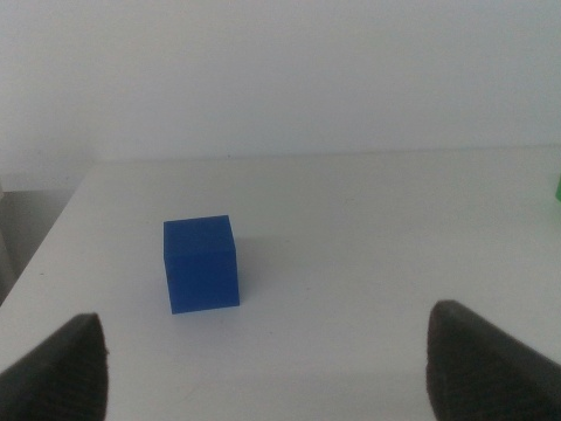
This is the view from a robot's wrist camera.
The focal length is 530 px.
* **camera-to-surface at x=521, y=97 distance:** 0.605 meters
* **camera depth of the blue cube at x=199, y=264:** 0.359 meters
* **the surface at x=520, y=404 depth (from camera):** 0.082 meters
* **farther from lens, the surface at x=267, y=199 or the surface at x=62, y=184:** the surface at x=62, y=184
* **measured distance the surface at x=288, y=392 to the blue cube at x=199, y=264:** 0.103 meters
* **the surface at x=78, y=104 camera depth:** 0.609 meters
* **depth to the surface at x=288, y=392:** 0.313 meters
* **the surface at x=385, y=103 depth estimate:** 0.609 meters
